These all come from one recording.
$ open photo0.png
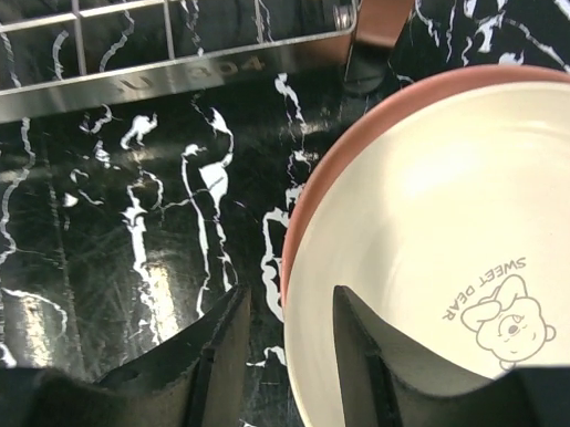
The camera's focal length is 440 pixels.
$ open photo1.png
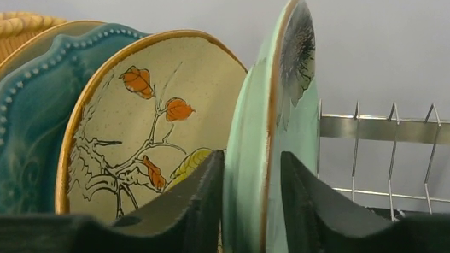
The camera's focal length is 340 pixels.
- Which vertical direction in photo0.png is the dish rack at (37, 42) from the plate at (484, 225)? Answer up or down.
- up
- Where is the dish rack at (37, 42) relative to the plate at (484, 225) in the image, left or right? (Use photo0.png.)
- left
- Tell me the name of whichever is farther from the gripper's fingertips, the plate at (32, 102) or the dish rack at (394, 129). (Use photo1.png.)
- the dish rack
